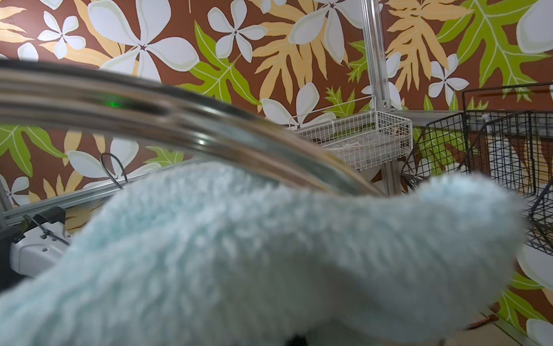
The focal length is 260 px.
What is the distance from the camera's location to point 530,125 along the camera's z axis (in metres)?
0.39

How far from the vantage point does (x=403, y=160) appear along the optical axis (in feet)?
2.56

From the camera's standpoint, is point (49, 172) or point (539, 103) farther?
point (49, 172)

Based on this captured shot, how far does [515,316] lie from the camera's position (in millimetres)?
560

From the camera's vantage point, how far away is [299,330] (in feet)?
0.23

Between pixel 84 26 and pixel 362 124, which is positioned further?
pixel 362 124

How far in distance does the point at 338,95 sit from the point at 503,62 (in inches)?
15.03

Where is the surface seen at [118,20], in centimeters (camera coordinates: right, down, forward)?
(-38.7, -34.7, 60.7)

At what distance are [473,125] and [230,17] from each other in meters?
0.59

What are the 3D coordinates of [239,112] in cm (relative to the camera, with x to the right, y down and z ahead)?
(-1.0, -1.6, 7.1)

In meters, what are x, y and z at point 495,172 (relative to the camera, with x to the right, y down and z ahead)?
(0.404, -0.001, 0.497)

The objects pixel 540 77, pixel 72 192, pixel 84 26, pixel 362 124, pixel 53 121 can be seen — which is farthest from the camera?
pixel 362 124

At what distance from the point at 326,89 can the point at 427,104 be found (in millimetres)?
260

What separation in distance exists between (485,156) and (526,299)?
269 millimetres

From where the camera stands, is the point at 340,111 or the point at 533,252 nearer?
the point at 533,252

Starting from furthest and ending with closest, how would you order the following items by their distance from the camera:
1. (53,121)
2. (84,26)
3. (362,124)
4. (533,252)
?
(362,124) → (84,26) → (533,252) → (53,121)

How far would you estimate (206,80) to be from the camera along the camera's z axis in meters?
0.68

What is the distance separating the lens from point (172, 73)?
656mm

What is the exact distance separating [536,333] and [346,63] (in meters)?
0.69

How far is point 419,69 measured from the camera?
0.62 m

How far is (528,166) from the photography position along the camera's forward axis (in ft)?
1.45

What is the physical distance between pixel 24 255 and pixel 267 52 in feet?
2.06

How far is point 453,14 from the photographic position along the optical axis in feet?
1.65
